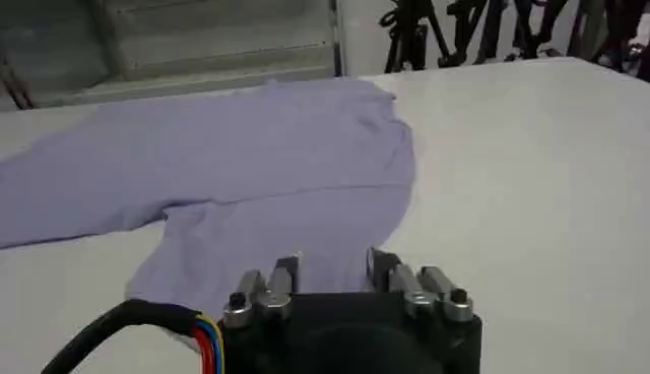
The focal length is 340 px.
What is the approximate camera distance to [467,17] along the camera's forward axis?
105.4 cm

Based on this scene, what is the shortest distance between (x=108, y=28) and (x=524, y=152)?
1.576 metres

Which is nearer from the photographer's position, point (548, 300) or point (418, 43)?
point (548, 300)

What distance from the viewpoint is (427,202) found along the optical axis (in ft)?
0.921

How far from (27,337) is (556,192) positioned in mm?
386

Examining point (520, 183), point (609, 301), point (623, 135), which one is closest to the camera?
point (609, 301)

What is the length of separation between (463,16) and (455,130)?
2.836 ft

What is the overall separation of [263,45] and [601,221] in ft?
3.235

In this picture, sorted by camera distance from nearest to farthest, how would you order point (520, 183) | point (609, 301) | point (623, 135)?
point (609, 301) < point (520, 183) < point (623, 135)

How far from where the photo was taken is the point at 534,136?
349 mm

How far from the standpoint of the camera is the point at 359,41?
4.315 feet

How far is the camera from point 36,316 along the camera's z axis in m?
0.219

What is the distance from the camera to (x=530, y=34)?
1164mm

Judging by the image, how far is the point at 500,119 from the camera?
388 millimetres

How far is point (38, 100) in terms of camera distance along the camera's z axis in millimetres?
1043

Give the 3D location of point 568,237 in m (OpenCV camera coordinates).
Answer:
(0.165, 0.030, 0.230)

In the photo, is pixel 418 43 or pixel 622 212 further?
pixel 418 43

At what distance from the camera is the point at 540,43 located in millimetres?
1184

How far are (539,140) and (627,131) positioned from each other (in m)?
0.092

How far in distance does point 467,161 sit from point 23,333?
1.199 ft

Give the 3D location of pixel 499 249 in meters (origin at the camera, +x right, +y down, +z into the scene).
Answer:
(0.116, 0.038, 0.228)

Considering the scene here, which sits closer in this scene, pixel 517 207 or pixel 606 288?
pixel 606 288

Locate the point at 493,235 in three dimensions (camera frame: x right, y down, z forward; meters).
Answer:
(0.117, 0.030, 0.240)
